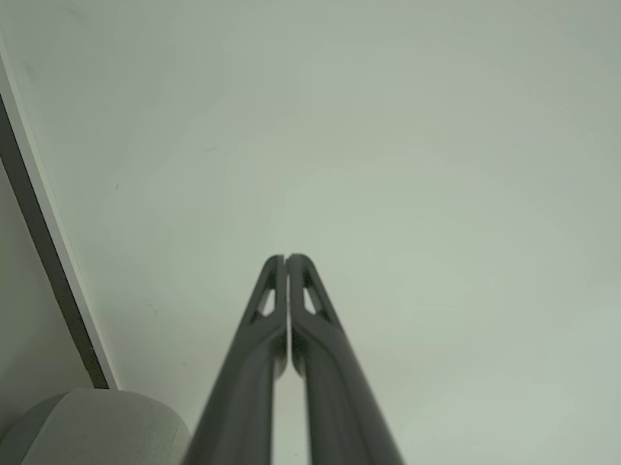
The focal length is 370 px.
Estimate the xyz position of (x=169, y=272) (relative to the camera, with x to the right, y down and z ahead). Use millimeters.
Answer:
(-295, 85, 755)

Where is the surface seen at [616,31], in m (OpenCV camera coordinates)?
(0.448, -0.296, 0.563)

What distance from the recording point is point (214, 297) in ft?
2.598

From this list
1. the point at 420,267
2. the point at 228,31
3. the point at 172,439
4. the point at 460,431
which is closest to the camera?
the point at 228,31

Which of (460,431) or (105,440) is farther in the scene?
(460,431)

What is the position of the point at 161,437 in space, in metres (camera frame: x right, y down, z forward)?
(-0.262, 0.362, 0.623)

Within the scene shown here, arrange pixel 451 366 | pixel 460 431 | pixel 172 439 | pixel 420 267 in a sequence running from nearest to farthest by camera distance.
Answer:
1. pixel 172 439
2. pixel 420 267
3. pixel 451 366
4. pixel 460 431

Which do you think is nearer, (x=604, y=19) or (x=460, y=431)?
(x=604, y=19)

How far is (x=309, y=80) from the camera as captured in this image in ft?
1.905

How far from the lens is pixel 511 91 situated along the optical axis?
0.604 metres

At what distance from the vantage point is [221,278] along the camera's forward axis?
76.7 cm

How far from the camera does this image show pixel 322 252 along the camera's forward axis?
2.434 feet

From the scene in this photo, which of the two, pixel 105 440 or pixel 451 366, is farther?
pixel 451 366

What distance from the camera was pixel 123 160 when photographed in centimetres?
63.0

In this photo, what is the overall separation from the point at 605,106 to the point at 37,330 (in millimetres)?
1121

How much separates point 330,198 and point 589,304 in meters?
0.623

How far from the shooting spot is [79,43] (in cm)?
53.3

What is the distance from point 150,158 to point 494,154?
59.3cm

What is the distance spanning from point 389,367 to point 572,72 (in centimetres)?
69.1

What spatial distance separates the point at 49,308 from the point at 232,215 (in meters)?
0.468

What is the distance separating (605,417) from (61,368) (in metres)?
1.423

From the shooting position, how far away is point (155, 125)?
603 mm

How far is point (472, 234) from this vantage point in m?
0.737
